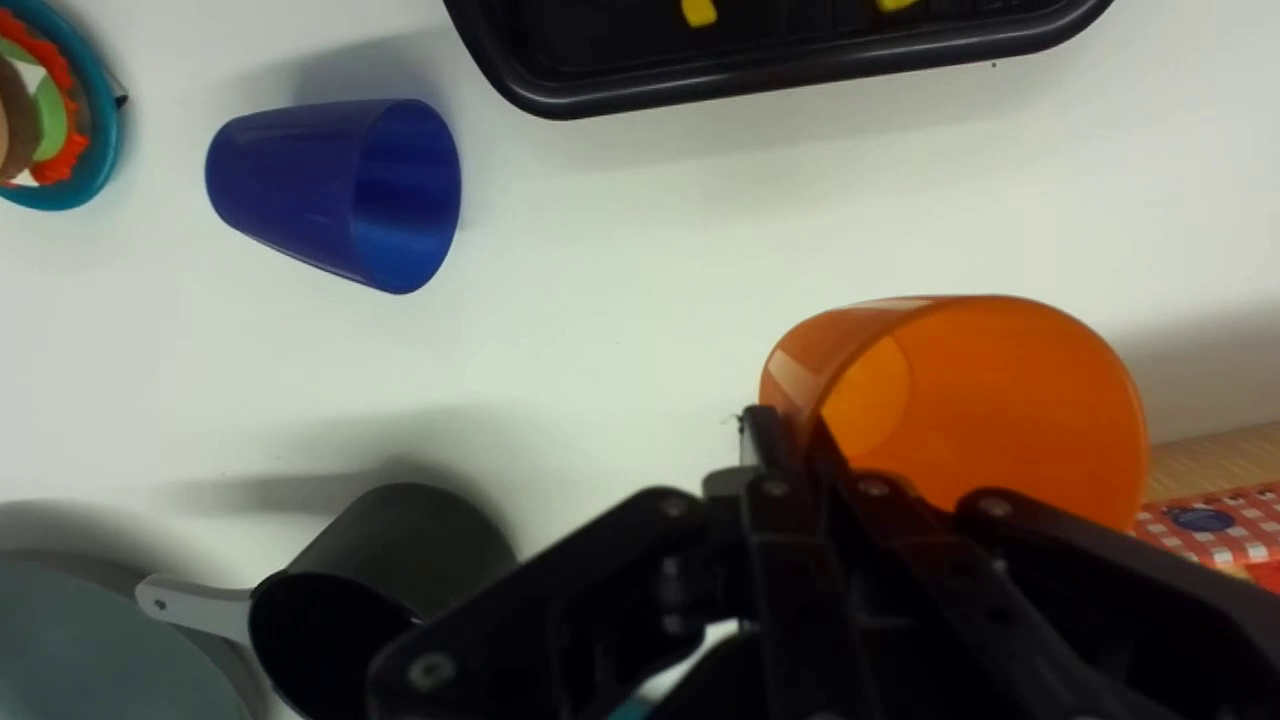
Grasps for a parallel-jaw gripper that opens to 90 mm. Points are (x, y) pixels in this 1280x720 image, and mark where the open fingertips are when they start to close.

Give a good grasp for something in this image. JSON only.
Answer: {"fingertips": [[319, 274], [369, 66]]}

